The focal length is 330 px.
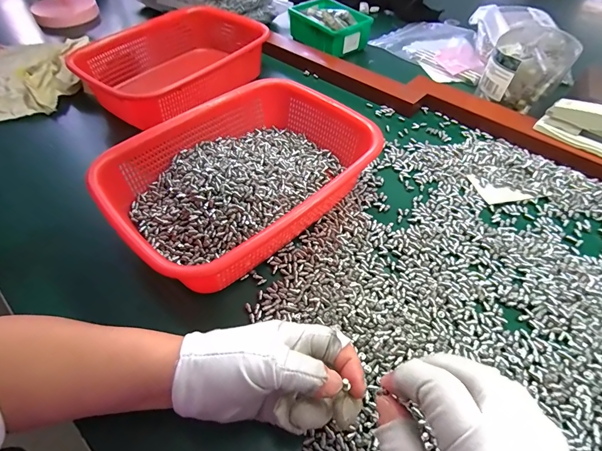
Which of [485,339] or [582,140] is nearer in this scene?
[485,339]

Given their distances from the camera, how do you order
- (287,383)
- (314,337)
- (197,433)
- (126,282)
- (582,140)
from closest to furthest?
(287,383) → (314,337) → (197,433) → (126,282) → (582,140)

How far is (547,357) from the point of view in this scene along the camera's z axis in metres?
0.296

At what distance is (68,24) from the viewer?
760 millimetres

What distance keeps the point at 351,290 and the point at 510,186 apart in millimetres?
256

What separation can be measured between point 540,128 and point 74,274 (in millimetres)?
600

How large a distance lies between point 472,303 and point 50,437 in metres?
0.587

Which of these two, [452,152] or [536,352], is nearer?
[536,352]

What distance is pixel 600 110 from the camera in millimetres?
416

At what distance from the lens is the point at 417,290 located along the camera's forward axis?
13.10 inches

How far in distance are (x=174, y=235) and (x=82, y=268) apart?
4.28 inches

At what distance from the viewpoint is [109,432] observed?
9.53 inches

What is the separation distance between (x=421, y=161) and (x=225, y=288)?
0.305 metres

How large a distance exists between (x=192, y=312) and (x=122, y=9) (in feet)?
4.109

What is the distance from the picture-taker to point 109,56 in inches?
20.79

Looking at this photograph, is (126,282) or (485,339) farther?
(126,282)

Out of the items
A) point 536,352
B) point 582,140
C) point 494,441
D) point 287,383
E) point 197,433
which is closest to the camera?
point 494,441

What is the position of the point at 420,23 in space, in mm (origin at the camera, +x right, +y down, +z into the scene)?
(247, -422, 721)

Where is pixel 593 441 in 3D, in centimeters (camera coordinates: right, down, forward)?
(21.4, 15.9, 25.7)

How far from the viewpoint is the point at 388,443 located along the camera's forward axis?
0.581 ft

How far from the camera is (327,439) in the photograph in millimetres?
248

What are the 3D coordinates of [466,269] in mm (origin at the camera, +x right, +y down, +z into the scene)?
(168, 45, 351)

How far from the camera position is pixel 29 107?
49.8 cm
